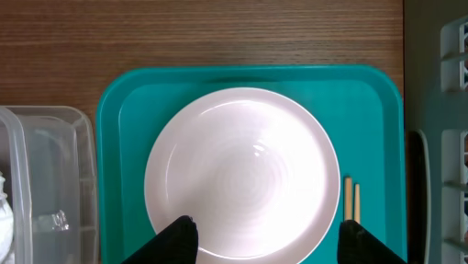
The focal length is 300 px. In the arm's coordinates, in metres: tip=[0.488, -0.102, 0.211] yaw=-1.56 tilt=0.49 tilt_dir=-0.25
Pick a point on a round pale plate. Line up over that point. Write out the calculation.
Round pale plate: pixel (242, 170)
Going straight down, the gripper lands at: (239, 162)
Gap right in the picture ~ 0.003 m
Gap up in the picture ~ -0.008 m
Picture right, in the arm's axes = (cos(yaw), sin(yaw)) = (cos(-1.56), sin(-1.56)) = (0.011, -1.000)
Picture up, in the arm's axes = (-sin(yaw), cos(yaw)) = (1.000, 0.011)
Move = gap right * picture right + gap up * picture up = 0.003 * (0.011, -1.000) + (-0.008) * (1.000, 0.011) = (-0.008, -0.003) m
Goal = tip + move = (0.488, -0.102) + (-0.008, -0.003) = (0.480, -0.105) m
Length of the move = sqrt((-0.008)**2 + (-0.003)**2) = 0.009 m
Lined up already (within 0.02 m)? 0.009 < 0.02, so yes
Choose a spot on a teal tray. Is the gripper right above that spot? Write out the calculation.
Teal tray: pixel (348, 94)
Going straight down, the gripper lands at: (239, 162)
Gap right in the picture ~ 0.113 m
Gap up in the picture ~ 0.071 m
Picture right, in the arm's axes = (cos(yaw), sin(yaw)) = (cos(-1.56), sin(-1.56)) = (0.011, -1.000)
Picture up, in the arm's axes = (-sin(yaw), cos(yaw)) = (1.000, 0.011)
Move = gap right * picture right + gap up * picture up = 0.113 * (0.011, -1.000) + 0.071 * (1.000, 0.011) = (0.072, -0.112) m
Goal = tip + move = (0.488, -0.102) + (0.072, -0.112) = (0.560, -0.214) m
Length of the move = sqrt(0.072**2 + (-0.112)**2) = 0.133 m
Lined up (within 0.02 m)? 0.133 >= 0.02, so no
